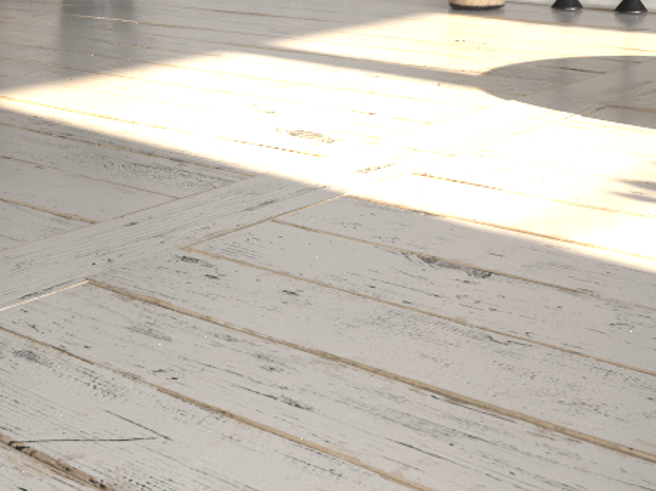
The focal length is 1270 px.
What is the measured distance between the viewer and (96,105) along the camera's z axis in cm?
241

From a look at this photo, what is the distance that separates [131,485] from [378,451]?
0.20m

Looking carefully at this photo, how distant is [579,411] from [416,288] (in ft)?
1.12

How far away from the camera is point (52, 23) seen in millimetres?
3557

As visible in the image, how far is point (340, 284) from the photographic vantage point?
4.69 ft

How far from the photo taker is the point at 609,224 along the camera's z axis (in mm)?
1649

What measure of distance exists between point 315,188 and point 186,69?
1.08 metres

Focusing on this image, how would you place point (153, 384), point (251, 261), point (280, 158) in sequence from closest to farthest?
point (153, 384), point (251, 261), point (280, 158)

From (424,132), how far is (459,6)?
5.39ft

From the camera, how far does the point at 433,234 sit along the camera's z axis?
5.27 ft

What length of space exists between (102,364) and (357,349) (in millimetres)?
247

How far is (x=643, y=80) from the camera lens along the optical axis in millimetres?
2606

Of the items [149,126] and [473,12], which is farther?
[473,12]

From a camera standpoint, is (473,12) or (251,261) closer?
(251,261)

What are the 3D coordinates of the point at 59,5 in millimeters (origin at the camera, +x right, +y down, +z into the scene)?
(-859, -770, 4001)

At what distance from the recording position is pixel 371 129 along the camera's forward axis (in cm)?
219

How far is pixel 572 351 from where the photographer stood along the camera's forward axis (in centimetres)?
124

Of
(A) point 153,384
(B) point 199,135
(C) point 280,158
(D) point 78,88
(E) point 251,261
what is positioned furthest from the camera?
(D) point 78,88

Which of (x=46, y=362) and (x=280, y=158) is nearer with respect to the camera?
(x=46, y=362)

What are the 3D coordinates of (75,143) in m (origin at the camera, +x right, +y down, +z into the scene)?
(-0.43, -0.17, 2.11)

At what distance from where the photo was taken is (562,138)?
2.13m

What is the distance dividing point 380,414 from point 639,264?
1.70 feet

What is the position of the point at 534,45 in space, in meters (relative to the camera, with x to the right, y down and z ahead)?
(0.49, -0.48, 3.07)
